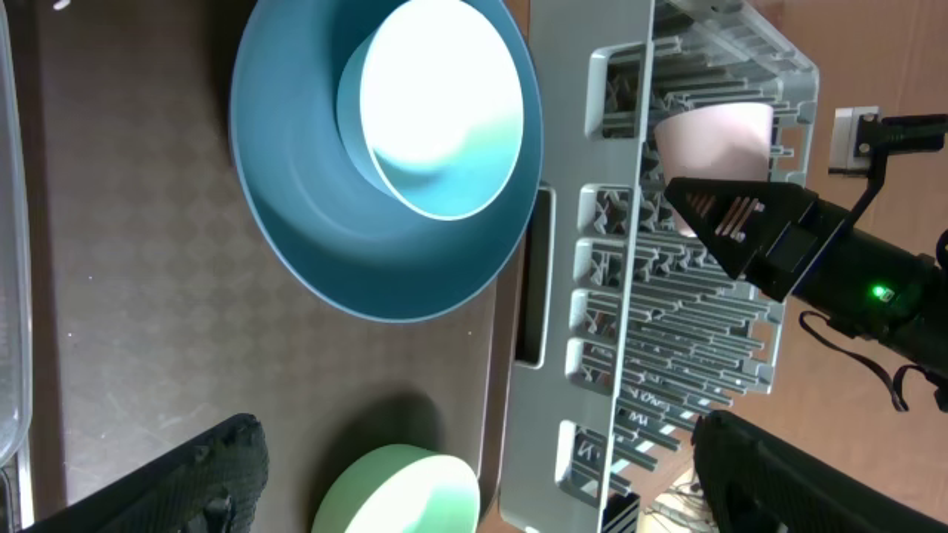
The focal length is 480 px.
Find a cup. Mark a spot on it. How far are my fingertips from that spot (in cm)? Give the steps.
Where the fingertips would meet: at (472, 438), depth: about 9.5 cm
Cup: at (713, 139), depth: about 32.8 cm
Ahead = object depth - fingertip depth = 32.8 - 9.5 = 23.3 cm
Right of the fingertips: about 16.2 cm
Down from the fingertips: about -12.2 cm
Total distance = sqrt(ahead^2 + right^2 + down^2) = sqrt(23.3^2 + 16.2^2 + (-12.2)^2) = 30.9 cm
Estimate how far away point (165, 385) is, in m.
0.236
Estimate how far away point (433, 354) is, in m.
0.359
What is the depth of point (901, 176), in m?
0.687
